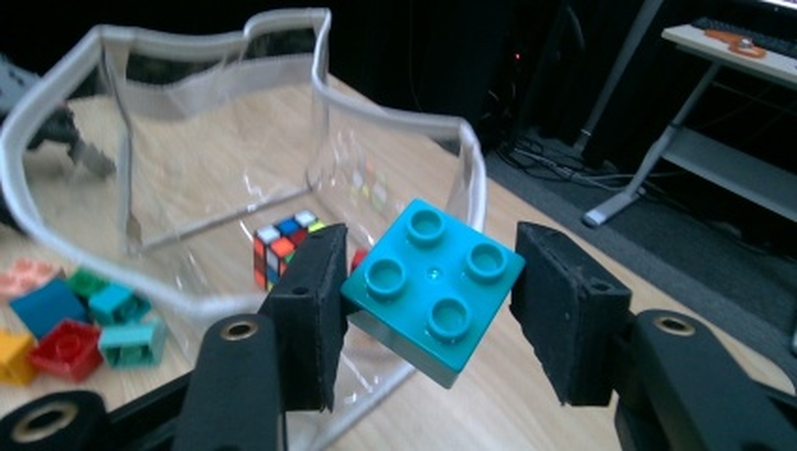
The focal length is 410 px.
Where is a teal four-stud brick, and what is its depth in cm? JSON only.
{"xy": [433, 286], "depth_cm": 8.8}
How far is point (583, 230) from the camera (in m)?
1.650
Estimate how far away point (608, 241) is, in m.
1.623
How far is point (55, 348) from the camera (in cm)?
27.8
